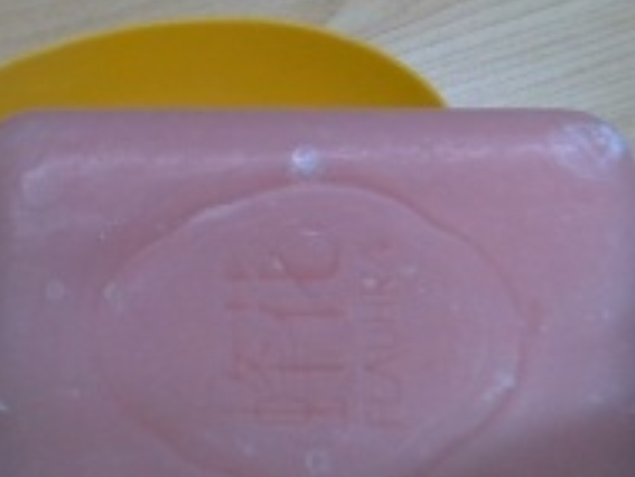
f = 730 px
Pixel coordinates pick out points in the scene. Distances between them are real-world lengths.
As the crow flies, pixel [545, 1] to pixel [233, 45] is 133 millimetres.
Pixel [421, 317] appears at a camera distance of 75 millimetres.
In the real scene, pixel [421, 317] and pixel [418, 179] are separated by 14 millimetres, point to point.
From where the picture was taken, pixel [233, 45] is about 165 millimetres away.
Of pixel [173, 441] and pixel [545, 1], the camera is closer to pixel [173, 441].
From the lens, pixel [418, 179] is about 77 millimetres away.
